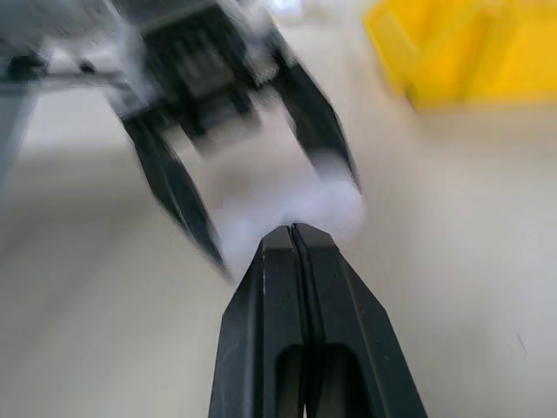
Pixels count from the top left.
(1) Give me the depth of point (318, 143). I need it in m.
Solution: It's roughly 0.142 m from the lens.
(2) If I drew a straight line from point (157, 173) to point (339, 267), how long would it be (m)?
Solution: Just about 0.086 m.
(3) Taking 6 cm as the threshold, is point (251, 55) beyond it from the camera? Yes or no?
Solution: yes
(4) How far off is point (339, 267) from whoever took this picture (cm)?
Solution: Roughly 7.2 cm from the viewpoint.
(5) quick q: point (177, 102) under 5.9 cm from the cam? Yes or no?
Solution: no
